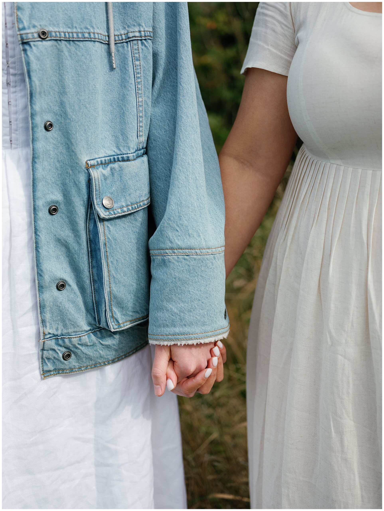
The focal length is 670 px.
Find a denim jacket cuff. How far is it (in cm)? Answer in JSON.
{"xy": [188, 296], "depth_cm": 81.9}
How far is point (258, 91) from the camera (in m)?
0.89
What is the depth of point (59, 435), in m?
0.83
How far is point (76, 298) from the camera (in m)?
0.82
